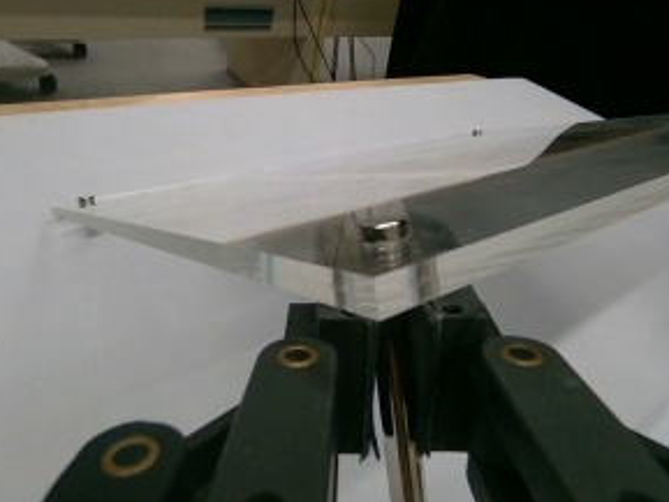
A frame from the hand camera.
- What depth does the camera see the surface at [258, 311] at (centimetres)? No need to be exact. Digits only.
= 23
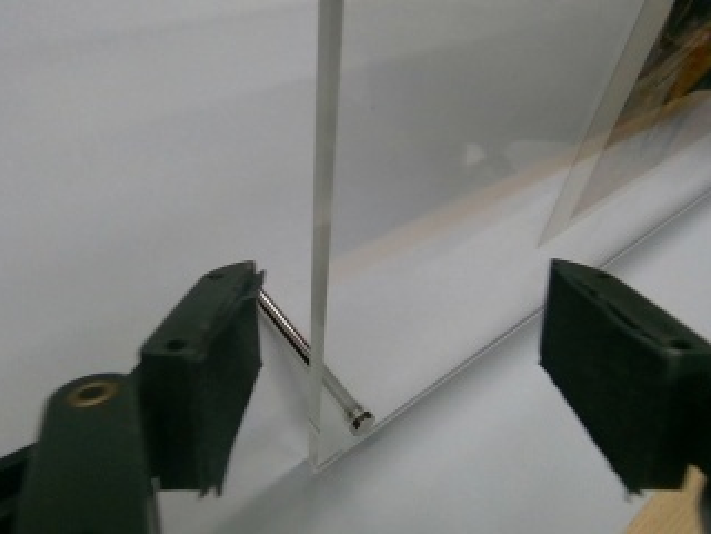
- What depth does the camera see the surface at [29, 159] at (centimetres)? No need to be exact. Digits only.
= 18
